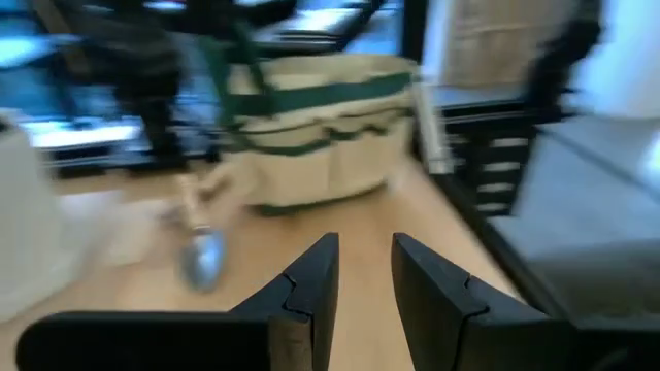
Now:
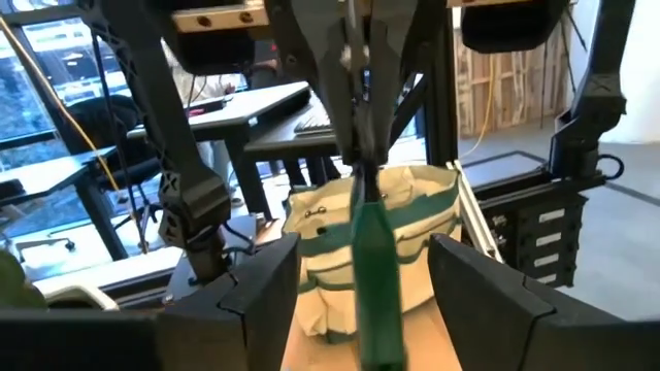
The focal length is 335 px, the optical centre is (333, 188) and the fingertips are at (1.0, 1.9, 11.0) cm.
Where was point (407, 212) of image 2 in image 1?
[351, 89]
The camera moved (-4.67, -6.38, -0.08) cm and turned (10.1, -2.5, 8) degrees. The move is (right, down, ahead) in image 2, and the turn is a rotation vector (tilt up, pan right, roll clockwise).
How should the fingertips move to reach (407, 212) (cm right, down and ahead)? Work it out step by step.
Same point in image 1: (351, 89)
Lens distortion: small
With the camera's turn undone = (351, 89) rotated by (-10.1, 2.5, -8) degrees = (355, 148)
Disparity in y = 148 − 212 = -64 px
Pixels from centre = 148 − 188 = -40 px
Depth = (focal length × move down − pixels from centre × move ahead) ÷ disparity = (335 × (-6.38) − (-40) × (-0.08)) ÷ (-64) = (-2137.3 − 3.2) ÷ (-64) = -2140.5 ÷ (-64) = 33.4 cm
Right of the camera = (x − centre x) × depth ÷ focal length = (407 − 333) × 33.4 ÷ 335 = 7.4 cm
Down from the camera = (y − centre y) × depth ÷ focal length = (212 − 188) × 33.4 ÷ 335 = 2.4 cm
Offset = (right, down, depth) − fingertips = (7.4, 2.4, 33.4) − (1.0, 1.9, 11.0) = (6.4, 0.5, 22.4) cm
Between the fingers? no
